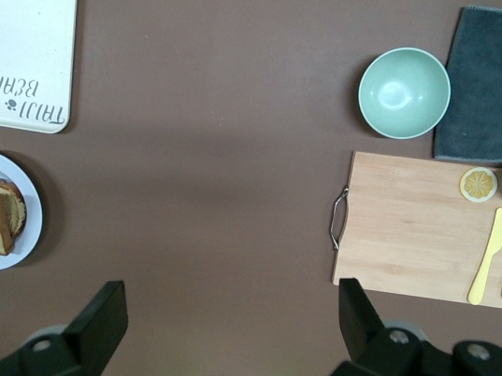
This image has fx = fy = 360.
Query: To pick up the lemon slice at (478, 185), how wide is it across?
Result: It measures about 5.9cm.
